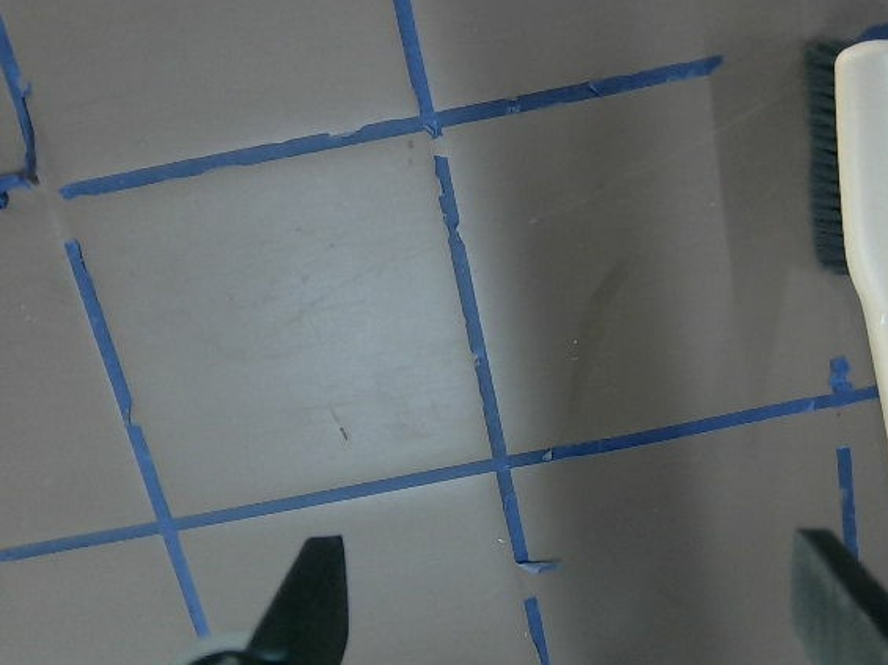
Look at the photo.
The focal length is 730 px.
Figure out whether the brush handle located at <871, 126> lies left or right of the hand.
(A) left
(B) right
B

What advance is still needed to bring the fingertips level with the brush handle located at <871, 126>?
(A) 47 cm
(B) 27 cm
(C) 81 cm
B

I'd like to know the vertical offset, gripper frame, from my fingers' line to the brush handle located at <871, 126>.
(A) 12 cm up
(B) 12 cm down
A

